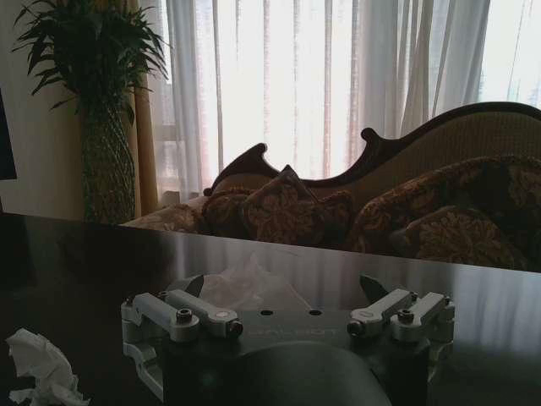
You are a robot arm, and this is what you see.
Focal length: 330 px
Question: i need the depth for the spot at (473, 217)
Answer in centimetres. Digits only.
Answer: 114.0

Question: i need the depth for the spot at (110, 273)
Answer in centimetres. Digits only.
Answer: 38.6

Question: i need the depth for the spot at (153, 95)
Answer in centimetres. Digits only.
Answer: 258.8

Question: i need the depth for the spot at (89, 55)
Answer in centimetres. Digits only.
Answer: 173.6

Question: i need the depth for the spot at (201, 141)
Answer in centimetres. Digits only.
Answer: 251.8

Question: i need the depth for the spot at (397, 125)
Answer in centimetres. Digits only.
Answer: 204.9

